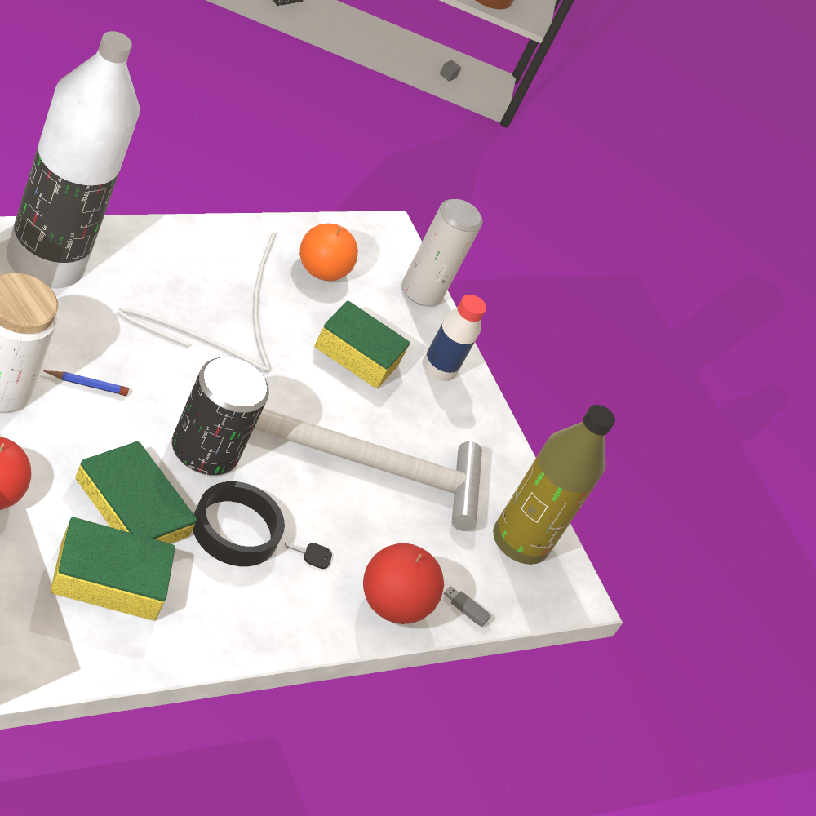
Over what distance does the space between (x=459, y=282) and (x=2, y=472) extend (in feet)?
6.750

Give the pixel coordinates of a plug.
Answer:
(467, 606)

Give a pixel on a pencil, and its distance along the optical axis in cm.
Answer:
(90,382), 205.9 cm

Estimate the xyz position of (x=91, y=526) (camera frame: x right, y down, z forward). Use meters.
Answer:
(-0.304, 0.114, 1.892)

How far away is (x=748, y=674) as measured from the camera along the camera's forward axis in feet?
11.218

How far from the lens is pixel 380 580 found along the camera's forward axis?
6.419 ft

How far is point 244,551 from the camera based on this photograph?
196.1 cm

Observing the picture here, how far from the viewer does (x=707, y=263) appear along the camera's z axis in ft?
13.715

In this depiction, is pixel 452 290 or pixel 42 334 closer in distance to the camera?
pixel 42 334

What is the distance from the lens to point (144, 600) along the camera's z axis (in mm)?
1870

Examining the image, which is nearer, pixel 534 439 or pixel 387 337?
pixel 387 337

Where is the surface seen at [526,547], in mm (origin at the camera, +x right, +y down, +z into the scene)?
(127, 149, 2103)

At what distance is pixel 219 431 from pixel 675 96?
2811 mm

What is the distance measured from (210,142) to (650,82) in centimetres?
122.0

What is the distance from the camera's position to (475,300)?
87.20 inches

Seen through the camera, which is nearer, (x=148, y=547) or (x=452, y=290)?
(x=148, y=547)

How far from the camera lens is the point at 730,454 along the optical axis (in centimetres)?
379.3

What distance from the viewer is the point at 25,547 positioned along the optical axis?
1897 mm

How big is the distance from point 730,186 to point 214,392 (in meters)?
2.650
